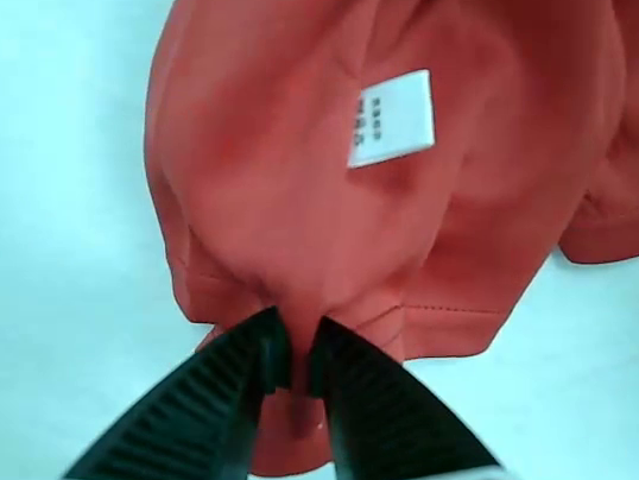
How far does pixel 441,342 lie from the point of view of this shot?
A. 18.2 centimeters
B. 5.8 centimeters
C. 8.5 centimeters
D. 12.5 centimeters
A
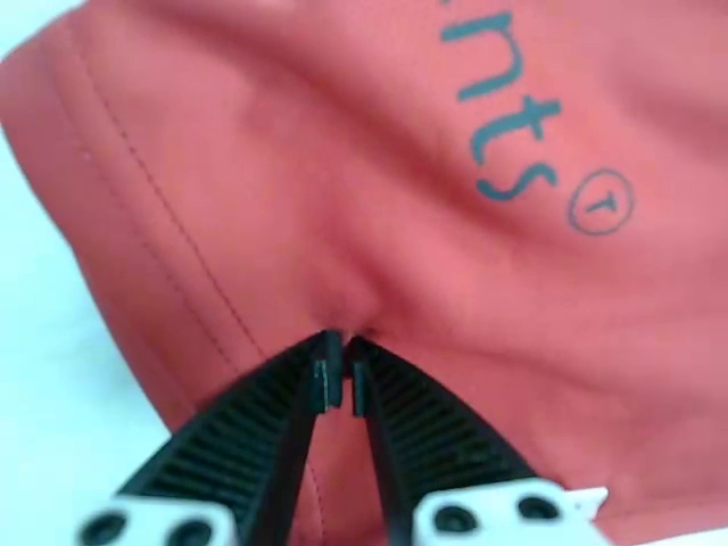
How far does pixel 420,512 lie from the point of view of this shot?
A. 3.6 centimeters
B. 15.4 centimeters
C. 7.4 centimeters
C
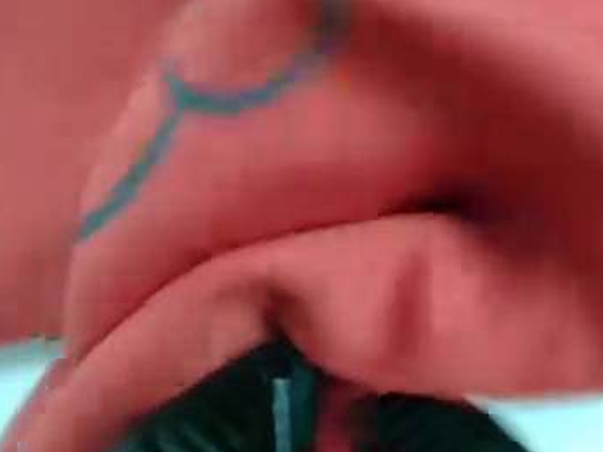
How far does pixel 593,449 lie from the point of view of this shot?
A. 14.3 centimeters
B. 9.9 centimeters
A
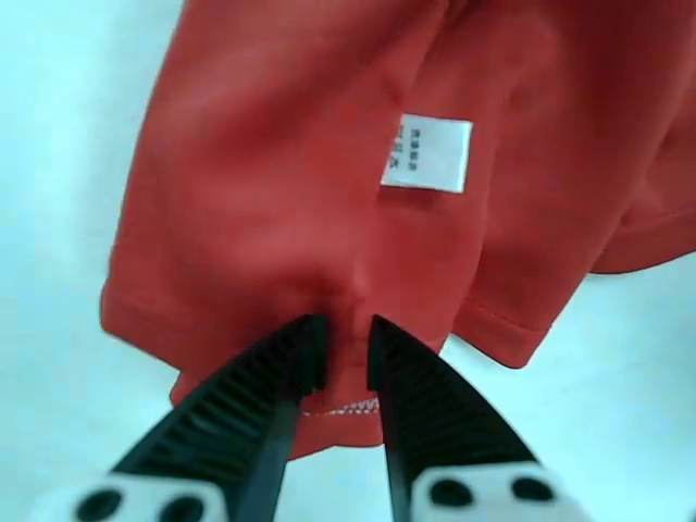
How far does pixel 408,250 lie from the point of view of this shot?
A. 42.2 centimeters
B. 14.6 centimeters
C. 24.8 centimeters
B
